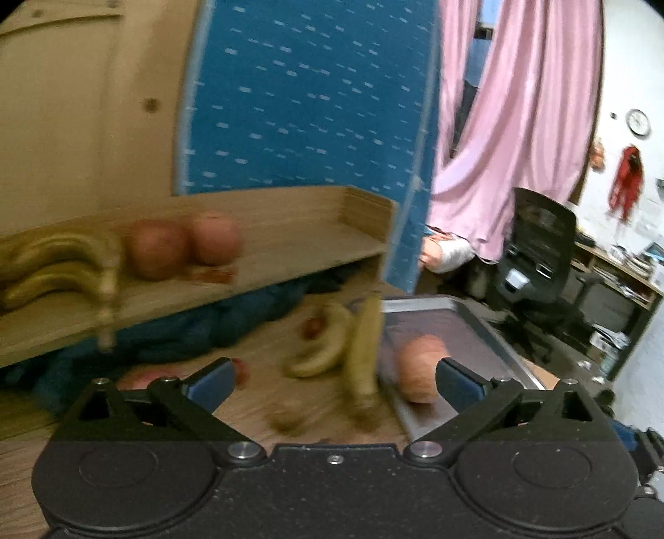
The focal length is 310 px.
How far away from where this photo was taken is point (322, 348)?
31.5 centimetres

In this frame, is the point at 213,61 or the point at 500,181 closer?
the point at 213,61

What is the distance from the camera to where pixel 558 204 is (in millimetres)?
1054

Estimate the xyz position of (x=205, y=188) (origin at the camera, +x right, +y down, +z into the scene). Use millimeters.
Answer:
(-169, -129, 368)

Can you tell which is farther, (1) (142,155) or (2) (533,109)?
(2) (533,109)

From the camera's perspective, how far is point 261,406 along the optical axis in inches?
10.50

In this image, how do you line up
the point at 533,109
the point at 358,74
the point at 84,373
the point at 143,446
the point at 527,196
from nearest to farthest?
1. the point at 143,446
2. the point at 84,373
3. the point at 358,74
4. the point at 527,196
5. the point at 533,109

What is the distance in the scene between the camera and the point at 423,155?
56.1 cm

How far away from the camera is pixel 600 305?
169.4cm

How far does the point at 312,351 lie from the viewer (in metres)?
0.312

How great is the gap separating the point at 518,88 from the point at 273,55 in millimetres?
2305

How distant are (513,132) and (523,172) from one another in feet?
1.024

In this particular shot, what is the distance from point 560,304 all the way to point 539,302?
0.404 ft

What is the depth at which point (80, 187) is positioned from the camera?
9.57 inches

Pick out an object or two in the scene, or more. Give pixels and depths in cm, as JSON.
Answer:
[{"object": "wooden shelf", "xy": [291, 253], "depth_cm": 40.7}, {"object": "tray", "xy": [465, 328], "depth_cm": 43.3}]

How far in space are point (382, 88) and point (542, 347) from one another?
6.250 ft

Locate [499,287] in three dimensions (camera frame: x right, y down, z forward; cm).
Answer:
(84.6, 0.3, 143.9)

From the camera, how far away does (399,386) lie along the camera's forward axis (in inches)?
11.71
